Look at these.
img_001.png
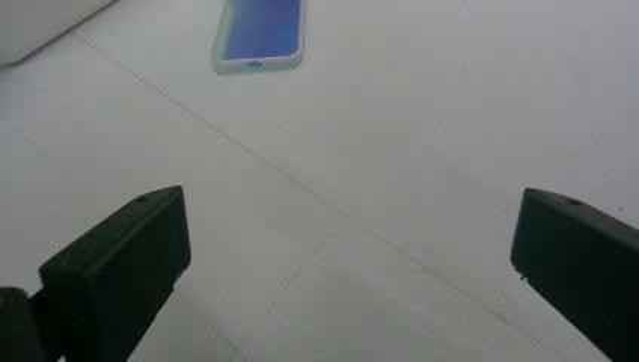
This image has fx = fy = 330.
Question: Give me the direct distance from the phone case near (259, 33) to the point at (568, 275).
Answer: 275 mm

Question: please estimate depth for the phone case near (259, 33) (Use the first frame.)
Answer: 280 mm

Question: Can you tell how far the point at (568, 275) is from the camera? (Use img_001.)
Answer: 75 mm

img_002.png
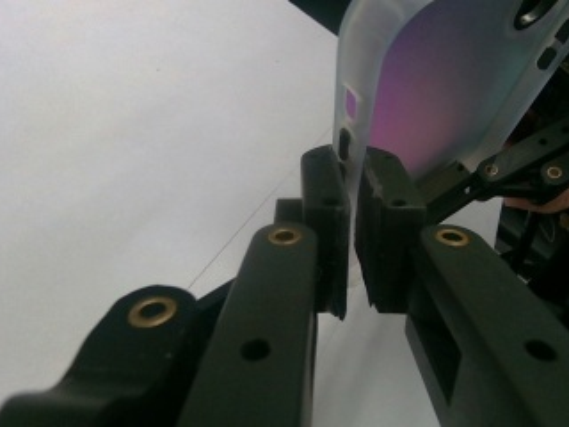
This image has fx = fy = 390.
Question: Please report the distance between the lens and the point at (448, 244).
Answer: 71 mm

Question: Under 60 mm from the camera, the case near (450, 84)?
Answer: No

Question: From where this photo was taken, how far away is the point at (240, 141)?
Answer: 325 mm

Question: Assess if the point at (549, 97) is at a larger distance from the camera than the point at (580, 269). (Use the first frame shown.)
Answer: Yes

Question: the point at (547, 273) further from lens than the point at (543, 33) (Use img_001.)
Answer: No

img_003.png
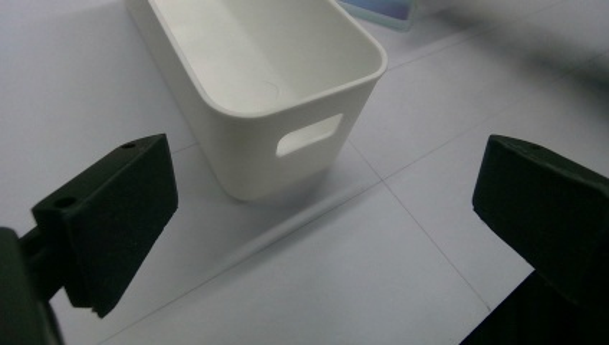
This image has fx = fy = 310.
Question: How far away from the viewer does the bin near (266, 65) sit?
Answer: 276 mm

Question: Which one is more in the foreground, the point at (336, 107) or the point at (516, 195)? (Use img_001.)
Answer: The point at (516, 195)

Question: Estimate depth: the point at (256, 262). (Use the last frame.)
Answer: 188 mm

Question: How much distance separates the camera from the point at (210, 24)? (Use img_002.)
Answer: 402 mm

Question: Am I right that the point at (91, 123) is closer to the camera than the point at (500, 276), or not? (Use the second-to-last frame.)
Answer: No

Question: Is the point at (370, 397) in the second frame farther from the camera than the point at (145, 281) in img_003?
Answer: Yes

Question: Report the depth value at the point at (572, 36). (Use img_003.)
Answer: 389 mm

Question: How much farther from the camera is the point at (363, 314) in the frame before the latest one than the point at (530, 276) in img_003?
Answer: 57 mm

